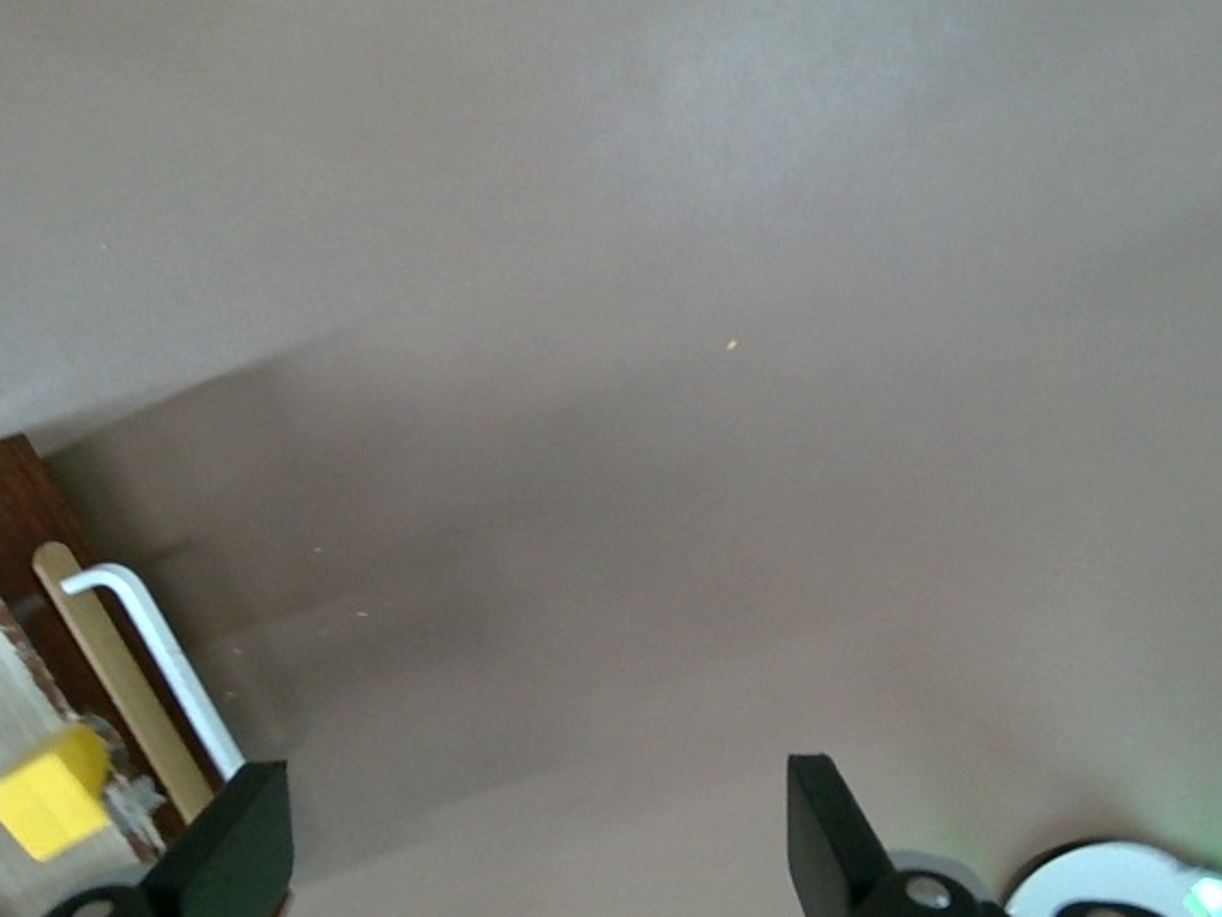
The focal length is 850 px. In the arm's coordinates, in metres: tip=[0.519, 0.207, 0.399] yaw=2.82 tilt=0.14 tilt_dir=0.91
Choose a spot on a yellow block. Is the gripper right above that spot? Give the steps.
Yellow block: pixel (46, 800)
Where the gripper would land: (602, 407)
Offset right in the picture ≈ -0.288 m
Offset up in the picture ≈ -0.176 m
Picture right, in the arm's axes = (cos(yaw), sin(yaw)) = (cos(2.82), sin(2.82)) = (-0.949, 0.316)
Picture up, in the arm's axes = (-sin(yaw), cos(yaw)) = (-0.316, -0.949)
Move = offset right × picture right + offset up × picture up = -0.288 × (-0.949, 0.316) + (-0.176) × (-0.316, -0.949) = (0.329, 0.076) m
Goal = tip + move = (0.519, 0.207) + (0.329, 0.076) = (0.848, 0.283) m
Distance to move = √(0.329² + 0.076²) = 0.338 m
Lined up (within 0.02 m)? 0.338 ≥ 0.02, so no
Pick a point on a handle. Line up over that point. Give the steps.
Handle: pixel (114, 577)
Where the gripper would land: (602, 407)
Offset right in the picture ≈ -0.248 m
Offset up in the picture ≈ -0.060 m
Picture right, in the arm's axes = (cos(yaw), sin(yaw)) = (cos(2.82), sin(2.82)) = (-0.949, 0.316)
Picture up, in the arm's axes = (-sin(yaw), cos(yaw)) = (-0.316, -0.949)
Move = offset right × picture right + offset up × picture up = -0.248 × (-0.949, 0.316) + (-0.060) × (-0.316, -0.949) = (0.254, -0.021) m
Goal = tip + move = (0.519, 0.207) + (0.254, -0.021) = (0.773, 0.186) m
Distance to move = √(0.254² + (-0.021)²) = 0.255 m
Already lined up (within 0.02 m)? 0.255 ≥ 0.02, so no
